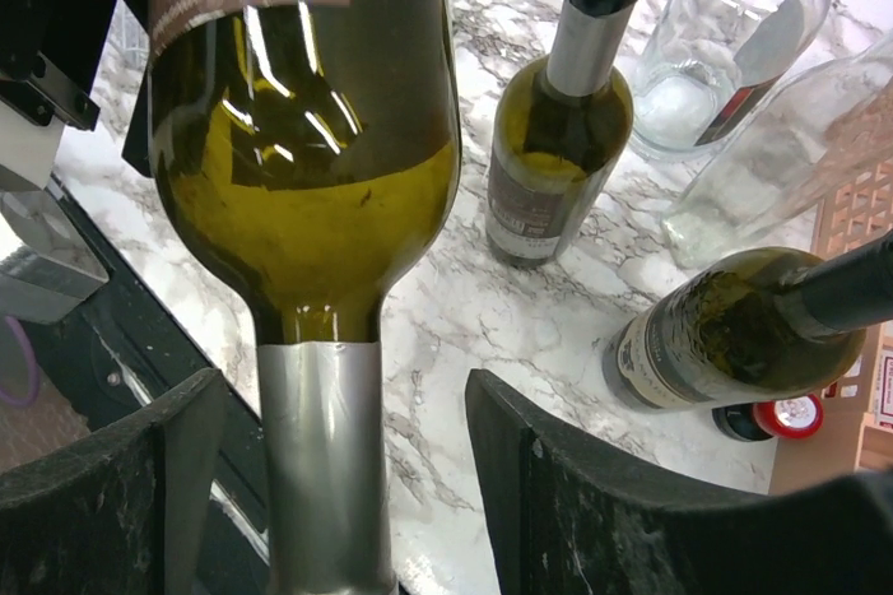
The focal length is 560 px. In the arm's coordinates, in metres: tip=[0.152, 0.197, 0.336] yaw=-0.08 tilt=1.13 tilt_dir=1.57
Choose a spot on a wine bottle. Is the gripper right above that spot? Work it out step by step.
Wine bottle: at (748, 338)
Spot straight below the gripper: (348, 379)
Error right in the picture ~ 0.158 m
Error up in the picture ~ 0.030 m
Picture right, in the arm's axes = (cos(yaw), sin(yaw)) = (cos(-0.08), sin(-0.08)) = (0.997, -0.080)
Picture up, in the arm's axes = (-sin(yaw), cos(yaw)) = (0.080, 0.997)
Move = error right * picture right + error up * picture up = 0.158 * (0.997, -0.080) + 0.030 * (0.080, 0.997) = (0.160, 0.017) m
Goal = tip + move = (0.152, 0.197) + (0.160, 0.017) = (0.312, 0.214) m
Distance to move = sqrt(0.160**2 + 0.017**2) = 0.161 m
Lined up (within 0.02 m)? 0.161 >= 0.02, so no
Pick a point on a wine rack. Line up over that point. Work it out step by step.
Wine rack: at (857, 442)
Spot straight below the gripper: (348, 379)
Error right in the picture ~ 0.266 m
Error up in the picture ~ -0.015 m
Picture right, in the arm's axes = (cos(yaw), sin(yaw)) = (cos(-0.08), sin(-0.08)) = (0.997, -0.080)
Picture up, in the arm's axes = (-sin(yaw), cos(yaw)) = (0.080, 0.997)
Move = error right * picture right + error up * picture up = 0.266 * (0.997, -0.080) + (-0.015) * (0.080, 0.997) = (0.264, -0.036) m
Goal = tip + move = (0.152, 0.197) + (0.264, -0.036) = (0.416, 0.161) m
Distance to move = sqrt(0.264**2 + (-0.036)**2) = 0.266 m
Lined up before the move (within 0.02 m)? 0.266 >= 0.02, so no
